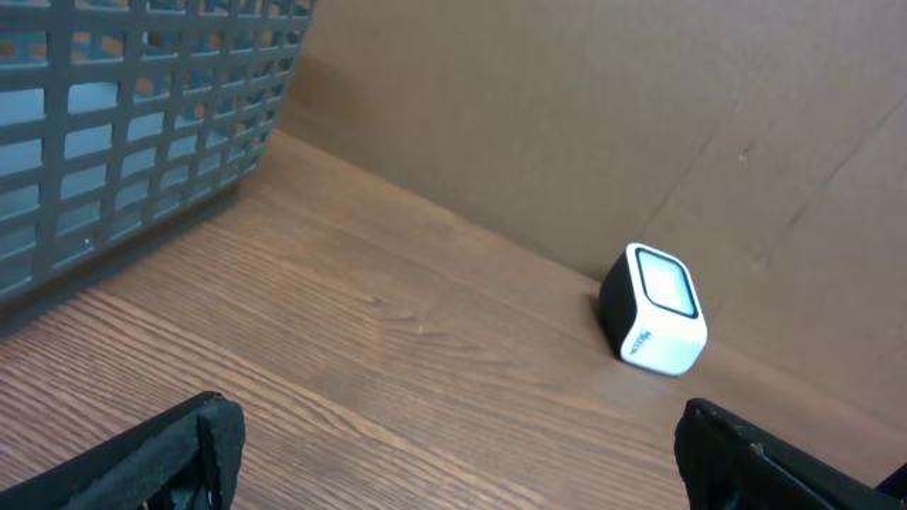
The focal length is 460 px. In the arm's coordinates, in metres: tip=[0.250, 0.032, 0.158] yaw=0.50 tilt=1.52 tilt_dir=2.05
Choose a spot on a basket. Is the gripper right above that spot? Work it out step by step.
Basket: pixel (146, 80)
Where the gripper would land: below the picture
Offset right in the picture ≈ -0.165 m
Offset up in the picture ≈ 0.187 m
Picture right, in the arm's axes = (cos(yaw), sin(yaw)) = (cos(0.50), sin(0.50)) = (0.878, 0.479)
Picture up, in the arm's axes = (-sin(yaw), cos(yaw)) = (-0.479, 0.878)
Move = offset right × picture right + offset up × picture up = -0.165 × (0.878, 0.479) + 0.187 × (-0.479, 0.878) = (-0.234, 0.085) m
Goal = tip + move = (0.250, 0.032) + (-0.234, 0.085) = (0.016, 0.117) m
Length of the move = √((-0.234)² + 0.085²) = 0.249 m
Lined up (within 0.02 m)? 0.249 ≥ 0.02, so no
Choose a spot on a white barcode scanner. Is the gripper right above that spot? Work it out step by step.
White barcode scanner: pixel (654, 319)
Where the gripper would land: below the picture
Offset right in the picture ≈ 0.266 m
Offset up in the picture ≈ 0.310 m
Picture right, in the arm's axes = (cos(yaw), sin(yaw)) = (cos(0.50), sin(0.50)) = (0.878, 0.479)
Picture up, in the arm's axes = (-sin(yaw), cos(yaw)) = (-0.479, 0.878)
Move = offset right × picture right + offset up × picture up = 0.266 × (0.878, 0.479) + 0.310 × (-0.479, 0.878) = (0.085, 0.400) m
Goal = tip + move = (0.250, 0.032) + (0.085, 0.400) = (0.335, 0.432) m
Length of the move = √(0.085² + 0.400²) = 0.409 m
Lined up (within 0.02 m)? 0.409 ≥ 0.02, so no
